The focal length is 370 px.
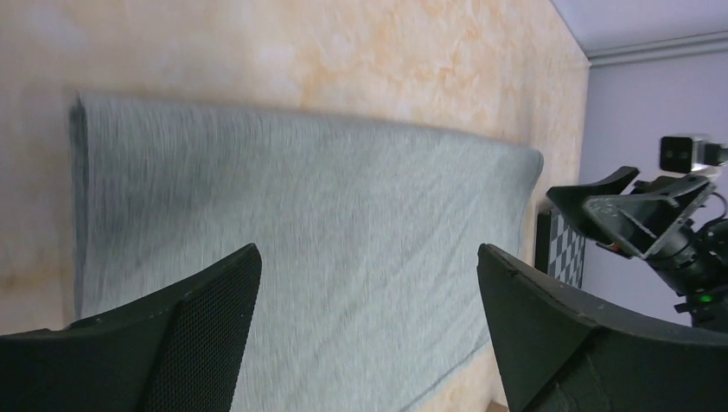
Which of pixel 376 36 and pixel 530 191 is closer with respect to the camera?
pixel 376 36

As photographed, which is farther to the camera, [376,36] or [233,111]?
[376,36]

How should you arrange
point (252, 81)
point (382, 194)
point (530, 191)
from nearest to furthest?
point (252, 81), point (382, 194), point (530, 191)

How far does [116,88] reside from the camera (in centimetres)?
14.0

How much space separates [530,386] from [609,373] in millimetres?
38

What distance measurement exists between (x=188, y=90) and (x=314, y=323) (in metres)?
0.148

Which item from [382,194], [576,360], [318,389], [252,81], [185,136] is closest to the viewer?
[576,360]

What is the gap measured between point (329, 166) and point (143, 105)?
105mm

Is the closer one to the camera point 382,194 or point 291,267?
point 291,267

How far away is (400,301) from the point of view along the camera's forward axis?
0.302 meters

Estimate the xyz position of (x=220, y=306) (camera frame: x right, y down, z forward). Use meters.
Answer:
(-0.041, 0.029, 0.108)

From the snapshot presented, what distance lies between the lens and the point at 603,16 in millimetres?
608

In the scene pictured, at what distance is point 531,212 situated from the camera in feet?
1.783

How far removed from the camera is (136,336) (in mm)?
70

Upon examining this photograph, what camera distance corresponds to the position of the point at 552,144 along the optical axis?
1.968ft

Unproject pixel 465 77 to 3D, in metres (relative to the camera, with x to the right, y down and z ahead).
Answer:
(0.096, -0.121, 0.349)

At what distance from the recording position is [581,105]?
0.736 meters

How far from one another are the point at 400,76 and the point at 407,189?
0.085 metres

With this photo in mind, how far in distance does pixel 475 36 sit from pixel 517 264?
1.010ft

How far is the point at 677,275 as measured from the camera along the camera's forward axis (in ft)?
1.335

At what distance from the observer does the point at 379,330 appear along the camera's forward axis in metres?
0.283

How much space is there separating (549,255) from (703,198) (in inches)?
9.01

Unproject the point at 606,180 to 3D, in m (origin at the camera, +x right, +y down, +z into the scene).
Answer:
(0.288, -0.030, 0.435)
